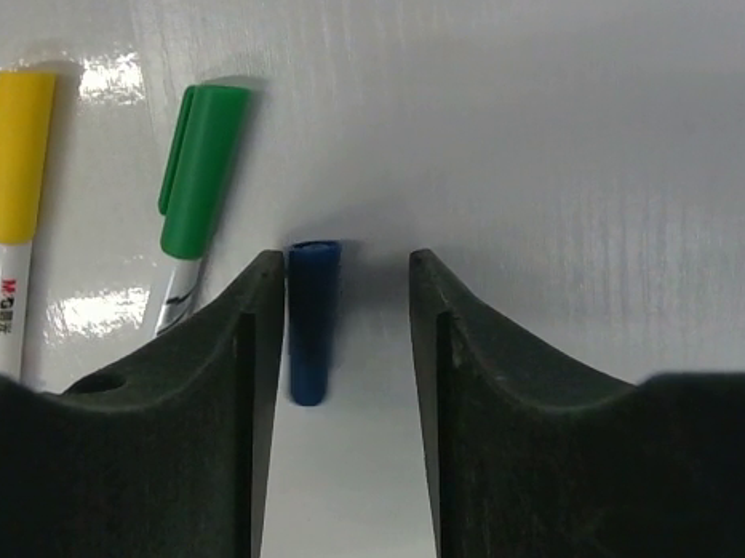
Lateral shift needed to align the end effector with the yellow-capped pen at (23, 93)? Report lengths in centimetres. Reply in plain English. To be in line with the yellow-capped pen at (23, 93), the fingertips should slide 7 cm to the left.
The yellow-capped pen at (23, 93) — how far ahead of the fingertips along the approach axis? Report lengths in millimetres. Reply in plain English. Along the gripper's pointing direction, the yellow-capped pen at (23, 93) lies ahead of the fingertips by 21 mm.
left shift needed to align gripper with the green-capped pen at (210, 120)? Yes.
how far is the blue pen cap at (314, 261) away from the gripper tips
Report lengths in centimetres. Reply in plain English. Measured from the fingertips, the blue pen cap at (314, 261) is 1 cm away.
